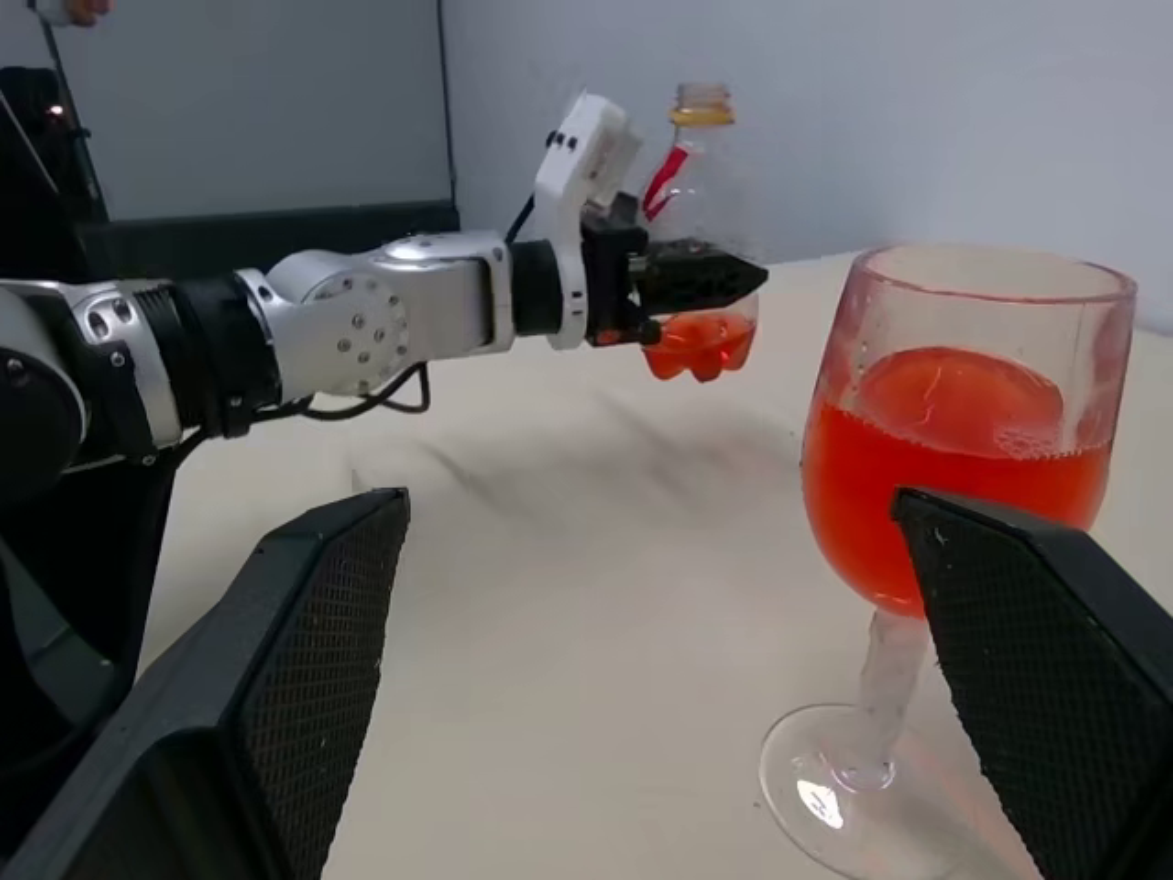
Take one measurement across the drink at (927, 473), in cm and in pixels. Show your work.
Real size ≈ 6.6 cm
Opposite edges: (815, 533), (1061, 403)
Size in the image = √((1061 − 815)² + (533 − 403)²) = 278 px
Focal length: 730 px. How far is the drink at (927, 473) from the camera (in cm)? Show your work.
Depth = focal length × real size ÷ size in the image = 730 × 6.6 ÷ 278 = 17.3 cm
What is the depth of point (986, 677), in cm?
8.2
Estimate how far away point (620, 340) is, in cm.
39.6
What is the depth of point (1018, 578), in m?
0.076
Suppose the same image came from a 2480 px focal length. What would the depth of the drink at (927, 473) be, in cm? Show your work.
Depth = focal length × real size ÷ size in the image = 2480 × 6.6 ÷ 278 = 58.9 cm
